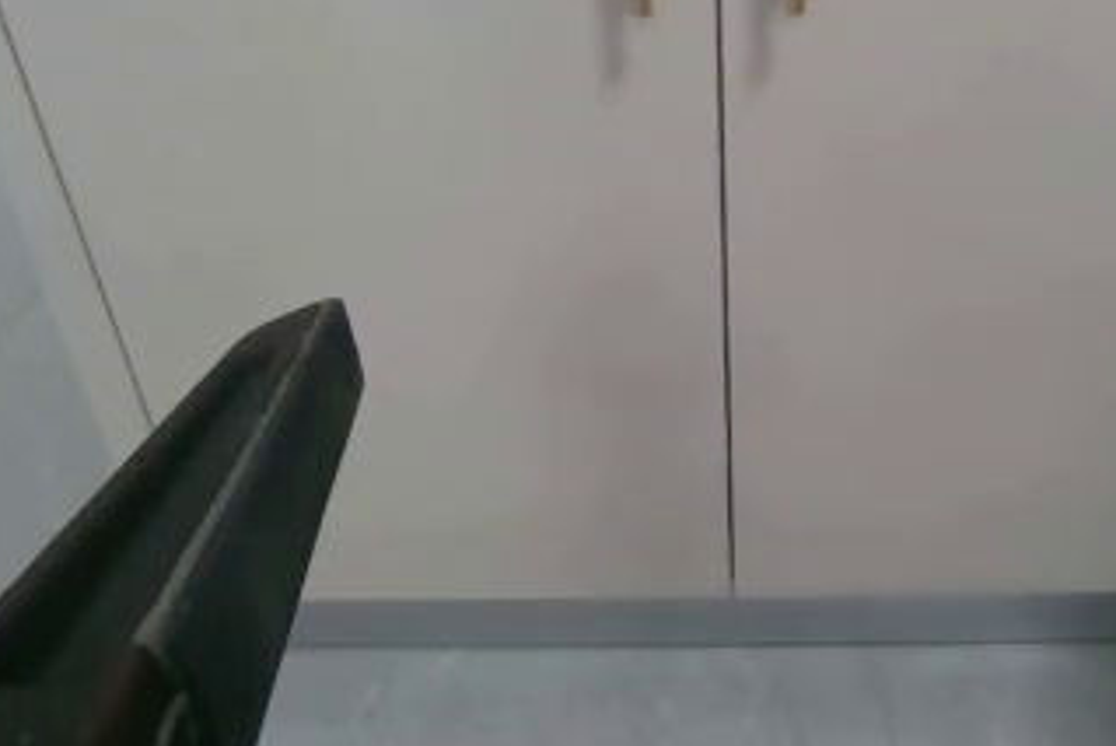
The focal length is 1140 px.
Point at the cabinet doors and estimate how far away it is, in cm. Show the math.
Pixel: (708, 155)
Edges: (62, 173), (720, 160)
Apparent size = √((720 - 62)² + (173 - 160)²) = 658 px
Actual size ≈ 39.2 cm
Distance = focal length · actual size / apparent size = 1140 · 39.2 / 658 = 67.9 cm
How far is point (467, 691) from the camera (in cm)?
96.2
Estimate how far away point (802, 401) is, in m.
0.790
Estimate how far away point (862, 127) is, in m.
0.671
